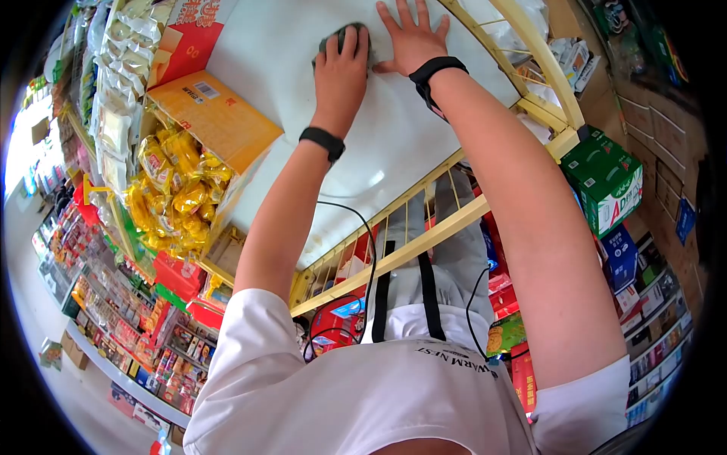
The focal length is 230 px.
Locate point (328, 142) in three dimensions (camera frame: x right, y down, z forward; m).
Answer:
(-0.043, -0.098, 0.309)

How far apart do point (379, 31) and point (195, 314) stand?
857 mm

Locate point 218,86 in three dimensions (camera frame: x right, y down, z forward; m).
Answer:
(-0.299, -0.268, 0.371)

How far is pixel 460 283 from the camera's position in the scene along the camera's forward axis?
0.522 m

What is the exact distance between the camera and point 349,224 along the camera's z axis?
1.973ft

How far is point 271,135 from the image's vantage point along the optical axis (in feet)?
1.427

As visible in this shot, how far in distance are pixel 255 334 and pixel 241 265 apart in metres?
0.101

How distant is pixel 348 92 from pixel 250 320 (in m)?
0.320

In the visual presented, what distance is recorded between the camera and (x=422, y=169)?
1.528 ft

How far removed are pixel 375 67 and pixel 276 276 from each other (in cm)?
36.0

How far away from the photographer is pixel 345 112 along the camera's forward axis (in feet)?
1.044

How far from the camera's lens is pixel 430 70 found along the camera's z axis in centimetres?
20.8

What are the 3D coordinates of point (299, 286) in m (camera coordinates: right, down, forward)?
(-0.202, 0.245, 0.746)

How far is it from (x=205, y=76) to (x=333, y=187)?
0.407 m

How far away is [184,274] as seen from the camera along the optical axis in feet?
2.057

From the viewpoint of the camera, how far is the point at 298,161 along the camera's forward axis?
0.272 m

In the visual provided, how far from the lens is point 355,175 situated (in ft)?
1.636
